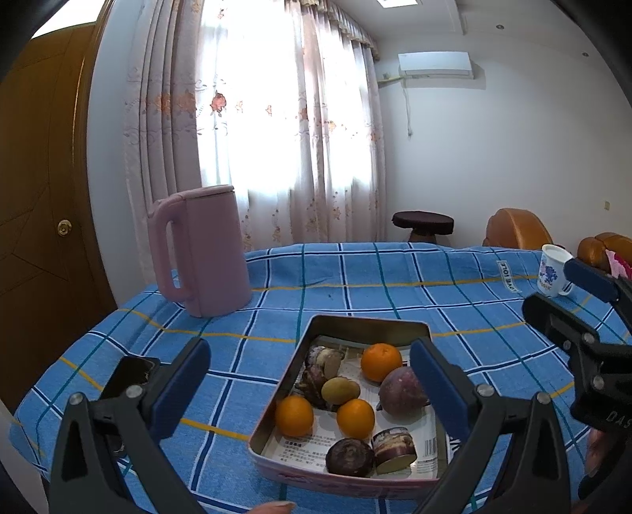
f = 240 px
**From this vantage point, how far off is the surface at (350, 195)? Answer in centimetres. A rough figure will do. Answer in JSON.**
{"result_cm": 195}

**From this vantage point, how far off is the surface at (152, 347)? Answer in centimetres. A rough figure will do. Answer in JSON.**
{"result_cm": 30}

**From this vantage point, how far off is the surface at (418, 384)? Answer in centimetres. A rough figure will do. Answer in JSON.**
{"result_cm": 18}

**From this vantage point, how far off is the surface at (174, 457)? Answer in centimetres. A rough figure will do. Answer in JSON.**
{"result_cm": 15}

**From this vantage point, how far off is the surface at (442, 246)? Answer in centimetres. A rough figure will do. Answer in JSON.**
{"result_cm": 49}

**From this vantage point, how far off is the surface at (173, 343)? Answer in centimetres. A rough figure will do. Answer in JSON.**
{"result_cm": 32}

